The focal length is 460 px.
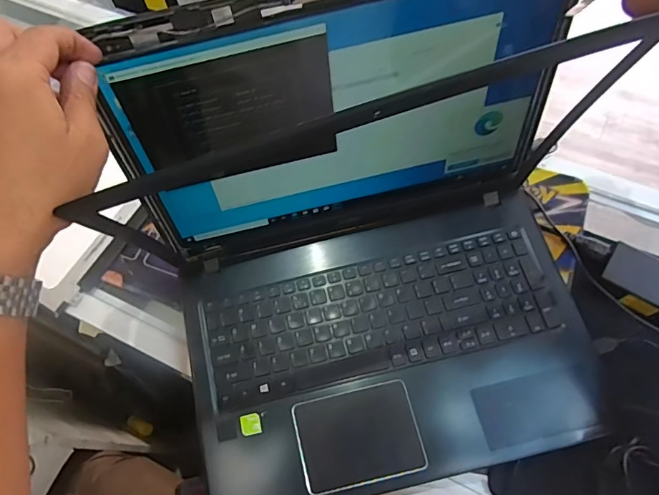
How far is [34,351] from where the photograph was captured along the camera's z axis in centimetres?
98.4

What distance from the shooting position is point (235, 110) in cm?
37.2

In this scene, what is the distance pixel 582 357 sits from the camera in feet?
1.47

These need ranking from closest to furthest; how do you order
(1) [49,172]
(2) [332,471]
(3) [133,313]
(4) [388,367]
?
(1) [49,172]
(2) [332,471]
(4) [388,367]
(3) [133,313]

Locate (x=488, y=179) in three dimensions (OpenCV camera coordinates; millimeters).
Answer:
(169, -71, 509)

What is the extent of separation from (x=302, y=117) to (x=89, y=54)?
16.0 centimetres

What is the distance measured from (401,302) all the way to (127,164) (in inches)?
11.13

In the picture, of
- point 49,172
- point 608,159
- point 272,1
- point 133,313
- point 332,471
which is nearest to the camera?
point 49,172

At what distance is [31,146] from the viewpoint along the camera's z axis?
239mm

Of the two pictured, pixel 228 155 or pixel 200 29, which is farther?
pixel 228 155

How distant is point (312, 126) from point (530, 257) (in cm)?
26.3

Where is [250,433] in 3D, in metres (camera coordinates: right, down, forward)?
(-0.073, 0.171, 0.411)

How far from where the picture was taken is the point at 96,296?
0.49 metres

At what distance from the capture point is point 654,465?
0.41 m

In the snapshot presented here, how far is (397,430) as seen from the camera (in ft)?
1.37

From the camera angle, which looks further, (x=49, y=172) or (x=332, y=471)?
(x=332, y=471)

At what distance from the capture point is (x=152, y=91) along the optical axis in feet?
1.13

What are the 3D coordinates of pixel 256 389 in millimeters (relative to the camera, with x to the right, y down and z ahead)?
(-70, 135, 428)

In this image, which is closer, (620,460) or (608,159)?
(620,460)

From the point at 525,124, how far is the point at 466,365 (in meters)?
0.24

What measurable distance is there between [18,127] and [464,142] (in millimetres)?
373

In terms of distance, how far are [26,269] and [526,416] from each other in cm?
41.5

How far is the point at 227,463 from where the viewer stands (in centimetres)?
40.0
